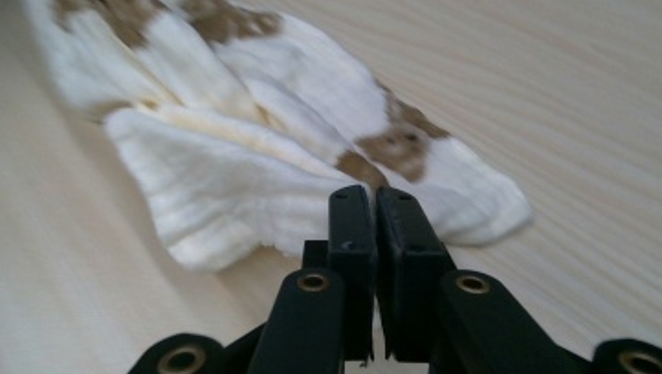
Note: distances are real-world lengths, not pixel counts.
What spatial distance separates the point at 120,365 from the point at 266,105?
0.118m

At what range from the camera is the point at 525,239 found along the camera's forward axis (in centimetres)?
17.3

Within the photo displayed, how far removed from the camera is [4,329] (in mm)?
159

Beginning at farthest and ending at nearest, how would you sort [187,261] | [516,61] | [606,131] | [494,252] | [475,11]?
[475,11], [516,61], [606,131], [494,252], [187,261]

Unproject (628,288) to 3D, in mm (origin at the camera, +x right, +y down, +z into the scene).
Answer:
(120, 41, 160)

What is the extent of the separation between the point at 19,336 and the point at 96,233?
48 millimetres

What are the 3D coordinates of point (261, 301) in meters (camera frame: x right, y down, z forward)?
(-0.028, 0.047, 0.162)

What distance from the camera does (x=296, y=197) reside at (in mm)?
134

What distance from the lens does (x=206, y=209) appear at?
0.469ft

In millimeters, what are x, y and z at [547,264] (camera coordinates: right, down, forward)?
(91, 33, 167)

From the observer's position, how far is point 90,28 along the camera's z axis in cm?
17.9

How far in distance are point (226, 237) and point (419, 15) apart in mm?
195

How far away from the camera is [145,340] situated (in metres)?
0.155

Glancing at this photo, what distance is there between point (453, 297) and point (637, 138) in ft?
0.644

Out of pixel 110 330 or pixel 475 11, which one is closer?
pixel 110 330

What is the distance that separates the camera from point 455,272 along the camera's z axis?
0.071 meters

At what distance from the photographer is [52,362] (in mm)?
152

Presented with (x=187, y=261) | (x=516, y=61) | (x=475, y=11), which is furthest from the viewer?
(x=475, y=11)

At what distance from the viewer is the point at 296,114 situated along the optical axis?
0.556ft

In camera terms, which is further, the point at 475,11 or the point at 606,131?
the point at 475,11

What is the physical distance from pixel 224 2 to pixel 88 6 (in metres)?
0.100

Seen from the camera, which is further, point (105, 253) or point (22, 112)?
point (22, 112)

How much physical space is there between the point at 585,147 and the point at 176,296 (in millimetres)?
205
